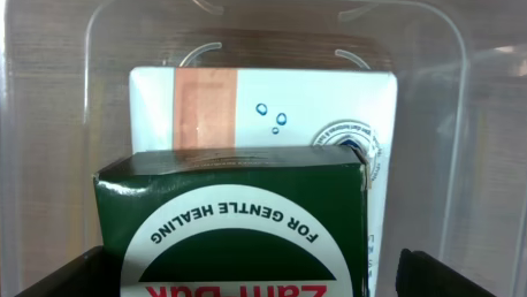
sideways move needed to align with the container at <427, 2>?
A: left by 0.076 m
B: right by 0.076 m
B
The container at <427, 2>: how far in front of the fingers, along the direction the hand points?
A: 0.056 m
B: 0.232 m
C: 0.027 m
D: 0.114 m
D
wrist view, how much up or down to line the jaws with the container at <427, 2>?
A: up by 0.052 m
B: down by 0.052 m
A
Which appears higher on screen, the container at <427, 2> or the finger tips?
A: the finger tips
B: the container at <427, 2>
B
